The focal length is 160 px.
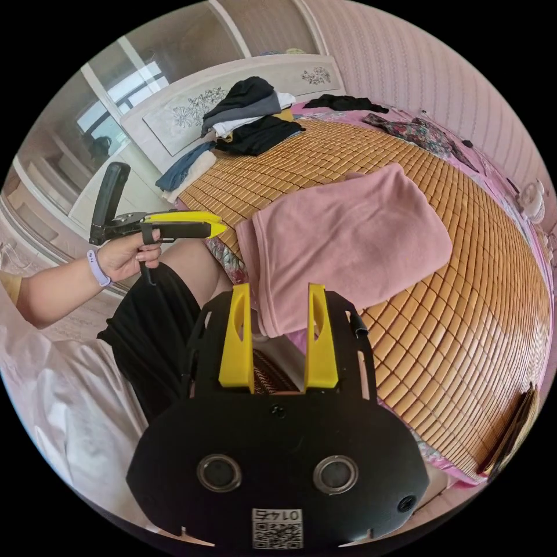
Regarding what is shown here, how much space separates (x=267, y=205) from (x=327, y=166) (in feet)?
0.878

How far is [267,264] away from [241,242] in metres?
0.111

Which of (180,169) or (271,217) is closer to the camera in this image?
(271,217)

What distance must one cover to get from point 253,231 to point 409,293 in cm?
38.4

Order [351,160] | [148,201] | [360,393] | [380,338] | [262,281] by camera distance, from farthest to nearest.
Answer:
[148,201] → [351,160] → [262,281] → [380,338] → [360,393]

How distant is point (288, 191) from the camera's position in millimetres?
452

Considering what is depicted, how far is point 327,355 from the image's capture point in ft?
0.222

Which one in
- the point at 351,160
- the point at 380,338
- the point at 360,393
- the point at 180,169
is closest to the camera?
the point at 360,393

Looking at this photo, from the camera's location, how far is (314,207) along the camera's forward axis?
1.166ft

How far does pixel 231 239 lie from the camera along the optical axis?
42.7 centimetres

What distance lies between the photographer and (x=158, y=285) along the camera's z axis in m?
0.315

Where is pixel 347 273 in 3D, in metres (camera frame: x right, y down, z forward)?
(0.129, -0.020, 0.291)

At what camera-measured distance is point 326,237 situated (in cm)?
33.0

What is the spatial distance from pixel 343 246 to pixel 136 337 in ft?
1.474

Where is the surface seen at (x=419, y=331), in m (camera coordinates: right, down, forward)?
(0.266, 0.090, 0.232)

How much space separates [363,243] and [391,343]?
7.87 inches

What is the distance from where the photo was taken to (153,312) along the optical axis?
0.280 meters

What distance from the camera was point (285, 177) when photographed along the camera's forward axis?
0.484m

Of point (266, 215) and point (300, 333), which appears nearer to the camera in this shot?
point (300, 333)

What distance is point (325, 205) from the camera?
1.163 feet

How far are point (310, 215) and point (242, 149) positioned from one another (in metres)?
0.582

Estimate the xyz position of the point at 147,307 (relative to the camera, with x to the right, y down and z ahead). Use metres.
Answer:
(-0.282, 0.050, 0.278)
